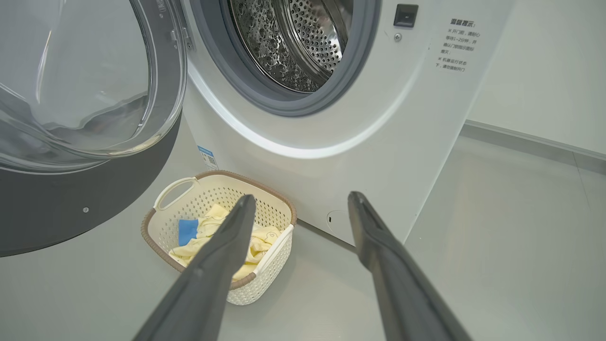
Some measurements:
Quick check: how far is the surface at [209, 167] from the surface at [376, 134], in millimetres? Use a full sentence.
The real-world distance between the surface at [209, 167] and the surface at [376, 134] is approximately 519 millimetres.
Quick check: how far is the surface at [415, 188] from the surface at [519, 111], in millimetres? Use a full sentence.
The real-world distance between the surface at [415, 188] and the surface at [519, 111] is approximately 674 millimetres.
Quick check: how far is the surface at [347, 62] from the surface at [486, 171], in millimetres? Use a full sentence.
The real-world distance between the surface at [347, 62] and the surface at [486, 171] is approximately 680 millimetres.
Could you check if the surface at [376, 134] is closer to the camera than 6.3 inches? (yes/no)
no
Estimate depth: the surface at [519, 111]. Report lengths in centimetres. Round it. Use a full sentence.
The surface at [519, 111] is at a depth of 71 centimetres.
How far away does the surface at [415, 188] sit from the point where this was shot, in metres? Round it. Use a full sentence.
The camera is separated from the surface at [415, 188] by 0.33 metres.
